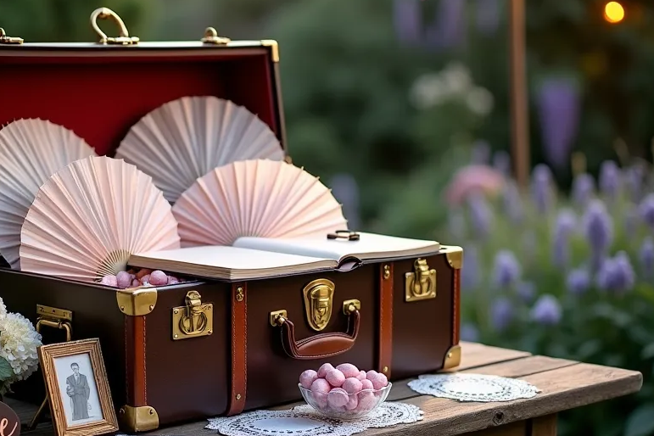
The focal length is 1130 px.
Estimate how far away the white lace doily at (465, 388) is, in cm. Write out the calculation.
Edges: (407, 385), (539, 390)
True span ≈ 29.6 cm
Span in pixels = √((539 - 407)² + (390 - 385)²) = 132 px
Depth = focal length · true span / span in pixels = 1130 · 29.6 / 132 = 253.4 cm
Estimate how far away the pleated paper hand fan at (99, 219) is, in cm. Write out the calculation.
Edges: (20, 237), (179, 237)
True span ≈ 35.1 cm
Span in pixels = 179 - 20 = 159 px
Depth = focal length · true span / span in pixels = 1130 · 35.1 / 159 = 249.5 cm
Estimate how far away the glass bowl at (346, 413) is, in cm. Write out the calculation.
Edges: (298, 387), (391, 385)
True span ≈ 18.3 cm
Span in pixels = √((391 - 298)² + (387 - 385)²) = 93 px
Depth = focal length · true span / span in pixels = 1130 · 18.3 / 93 = 222.4 cm
